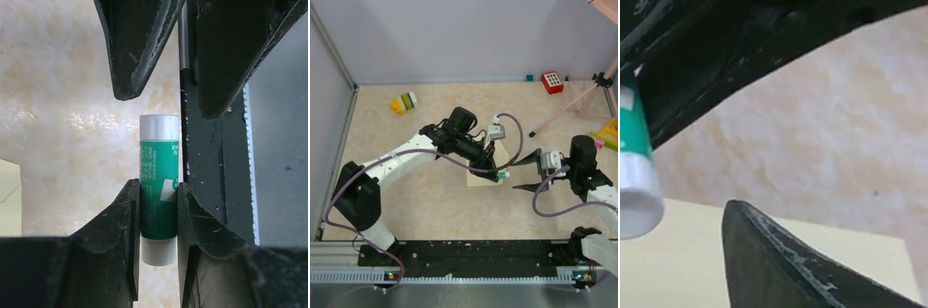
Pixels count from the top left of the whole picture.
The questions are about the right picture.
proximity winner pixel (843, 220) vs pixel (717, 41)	pixel (717, 41)
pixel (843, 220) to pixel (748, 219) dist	334mm
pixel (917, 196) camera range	517mm
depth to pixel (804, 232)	438mm
